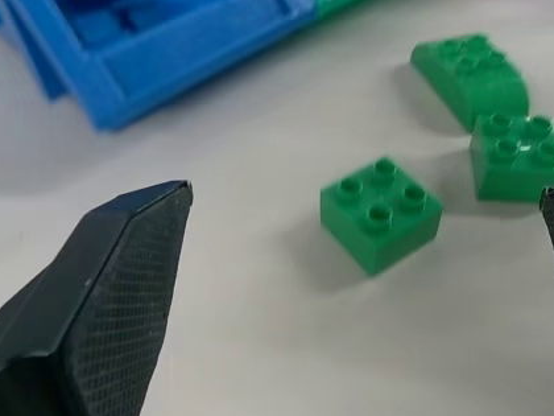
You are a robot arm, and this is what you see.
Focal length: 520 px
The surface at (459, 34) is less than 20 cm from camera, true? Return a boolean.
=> false
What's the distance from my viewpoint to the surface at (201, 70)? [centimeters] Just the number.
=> 23.0
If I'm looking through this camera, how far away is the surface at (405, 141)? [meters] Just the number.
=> 0.231
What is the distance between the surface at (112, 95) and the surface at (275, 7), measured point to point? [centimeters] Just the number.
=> 8.9
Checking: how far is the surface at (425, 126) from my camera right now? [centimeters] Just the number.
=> 23.8
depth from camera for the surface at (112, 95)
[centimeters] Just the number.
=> 21.4
